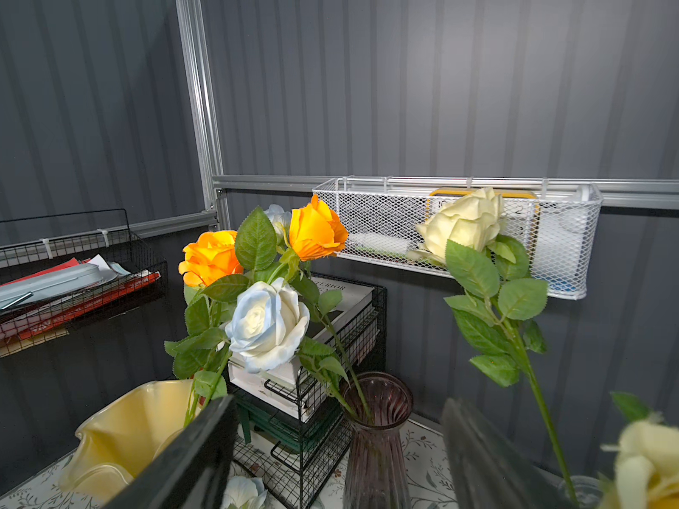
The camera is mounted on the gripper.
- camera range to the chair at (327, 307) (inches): Not visible.
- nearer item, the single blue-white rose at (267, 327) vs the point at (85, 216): single blue-white rose at (267, 327)
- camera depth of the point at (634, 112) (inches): 13.6
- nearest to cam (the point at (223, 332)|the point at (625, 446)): point at (625, 446)
